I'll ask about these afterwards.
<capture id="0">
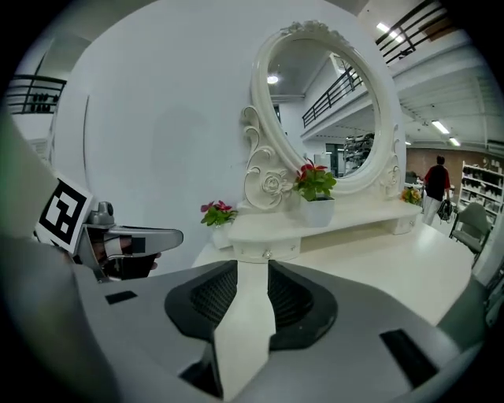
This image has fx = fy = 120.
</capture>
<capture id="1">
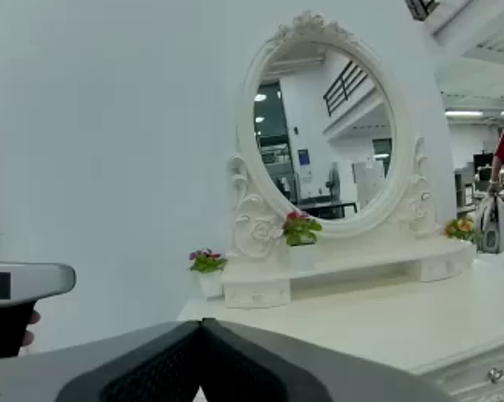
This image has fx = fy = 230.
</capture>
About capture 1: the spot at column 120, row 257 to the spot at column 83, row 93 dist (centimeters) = 60.4
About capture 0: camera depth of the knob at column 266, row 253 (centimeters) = 26.7
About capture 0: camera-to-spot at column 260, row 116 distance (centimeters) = 28.0
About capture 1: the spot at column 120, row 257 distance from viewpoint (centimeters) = 67.0
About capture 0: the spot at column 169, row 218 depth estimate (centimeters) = 39.9
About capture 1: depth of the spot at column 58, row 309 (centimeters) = 65.5
